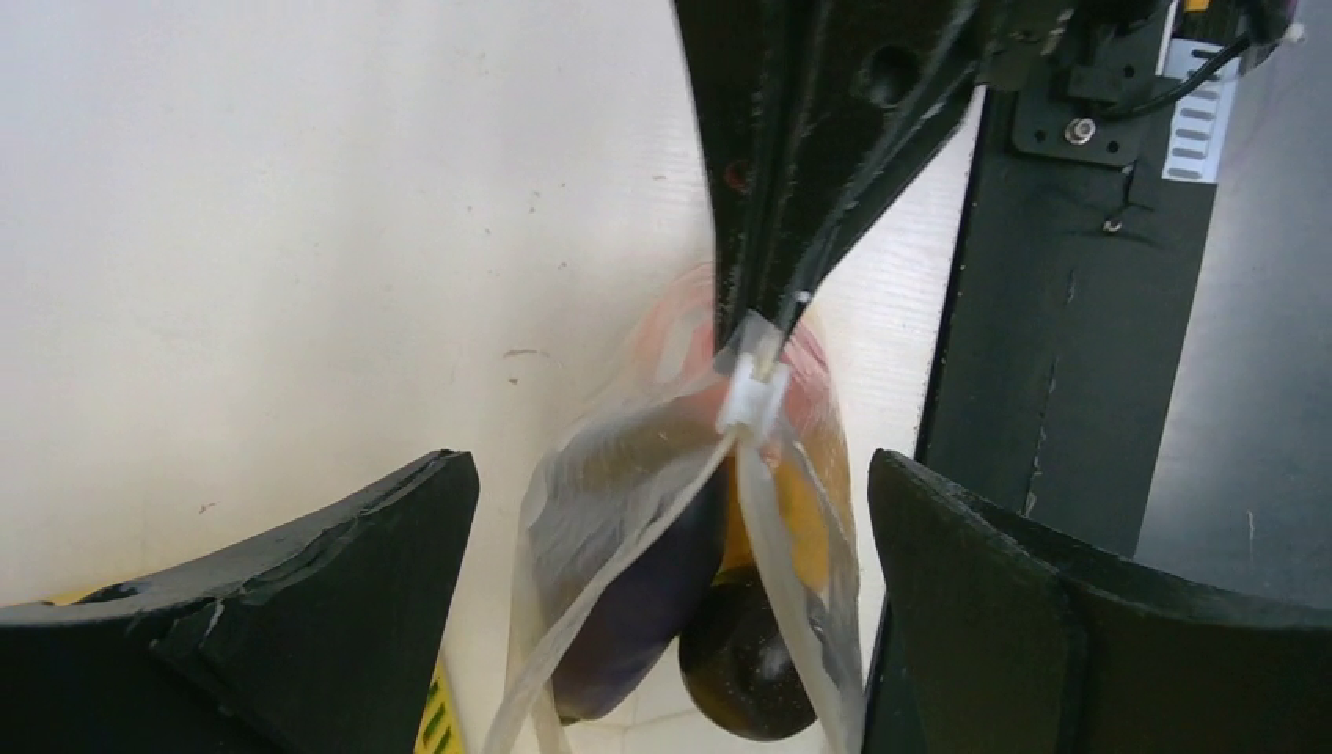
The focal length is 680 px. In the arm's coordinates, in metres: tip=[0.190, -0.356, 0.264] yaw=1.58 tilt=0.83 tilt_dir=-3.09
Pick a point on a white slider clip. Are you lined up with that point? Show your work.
White slider clip: pixel (751, 407)
Where the gripper would land, going straight down: (668, 468)
Gap right in the picture ≈ 0.017 m
Gap up in the picture ≈ 0.016 m
Picture right, in the arm's axes = (cos(yaw), sin(yaw)) = (cos(1.58), sin(1.58)) = (-0.009, 1.000)
Picture up, in the arm's axes = (-sin(yaw), cos(yaw)) = (-1.000, -0.009)
Move = gap right × picture right + gap up × picture up = 0.017 × (-0.009, 1.000) + 0.016 × (-1.000, -0.009) = (-0.016, 0.017) m
New position = tip + move = (0.190, -0.356) + (-0.016, 0.017) = (0.174, -0.339) m
Length of the move = √((-0.016)² + 0.017²) = 0.023 m
Lined up (within 0.02 m)? 0.023 ≥ 0.02, so no
